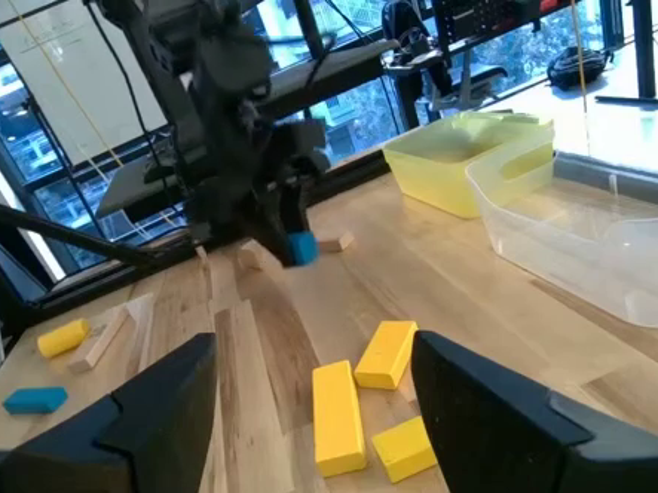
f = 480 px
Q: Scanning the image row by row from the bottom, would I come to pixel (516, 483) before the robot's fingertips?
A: Yes.
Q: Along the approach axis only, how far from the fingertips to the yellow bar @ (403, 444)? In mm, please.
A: About 122 millimeters.
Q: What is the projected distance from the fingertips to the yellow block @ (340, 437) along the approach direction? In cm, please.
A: I'd say 14.7 centimeters.
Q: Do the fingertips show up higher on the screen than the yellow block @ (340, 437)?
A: Yes.
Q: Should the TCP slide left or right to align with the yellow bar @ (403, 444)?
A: Pretty sure it's right.
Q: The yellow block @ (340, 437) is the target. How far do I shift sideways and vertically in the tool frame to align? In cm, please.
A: Move the gripper 3.0 centimeters right and 14.7 centimeters down.
